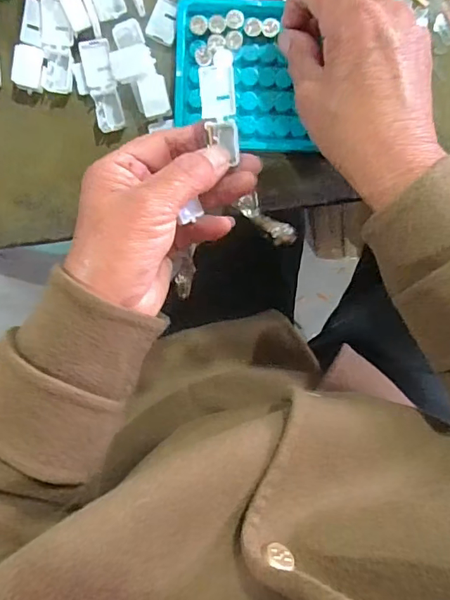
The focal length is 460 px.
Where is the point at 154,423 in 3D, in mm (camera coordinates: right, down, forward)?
(-57, 100, 371)

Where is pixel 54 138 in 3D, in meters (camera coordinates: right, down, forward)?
(-0.117, -0.110, 0.318)

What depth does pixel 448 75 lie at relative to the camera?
324 millimetres

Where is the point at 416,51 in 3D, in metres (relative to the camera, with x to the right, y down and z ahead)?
(0.101, -0.131, 0.250)

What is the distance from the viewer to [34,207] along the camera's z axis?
0.320 metres

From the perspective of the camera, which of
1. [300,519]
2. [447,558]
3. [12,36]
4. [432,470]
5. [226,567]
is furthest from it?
[12,36]

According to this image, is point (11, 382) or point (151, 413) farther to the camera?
point (151, 413)

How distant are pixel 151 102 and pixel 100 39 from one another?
53 millimetres

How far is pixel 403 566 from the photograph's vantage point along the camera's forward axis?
7.43 inches

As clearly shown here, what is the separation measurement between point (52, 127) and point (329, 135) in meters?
0.186

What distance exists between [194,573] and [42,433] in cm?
10.4

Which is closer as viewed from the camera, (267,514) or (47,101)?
(267,514)

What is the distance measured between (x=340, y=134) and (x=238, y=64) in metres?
0.098

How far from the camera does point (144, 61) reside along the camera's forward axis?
299 mm

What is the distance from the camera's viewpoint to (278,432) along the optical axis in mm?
241

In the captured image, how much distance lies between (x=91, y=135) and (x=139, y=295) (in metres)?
0.137

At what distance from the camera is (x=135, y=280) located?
24.2 centimetres

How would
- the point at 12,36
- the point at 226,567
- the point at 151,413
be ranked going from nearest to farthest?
1. the point at 226,567
2. the point at 12,36
3. the point at 151,413

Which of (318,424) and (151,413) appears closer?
(318,424)

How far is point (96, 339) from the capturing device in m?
0.240

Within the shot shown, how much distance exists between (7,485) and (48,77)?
9.97 inches

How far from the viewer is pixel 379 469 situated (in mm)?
255

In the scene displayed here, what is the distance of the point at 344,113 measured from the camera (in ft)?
0.828
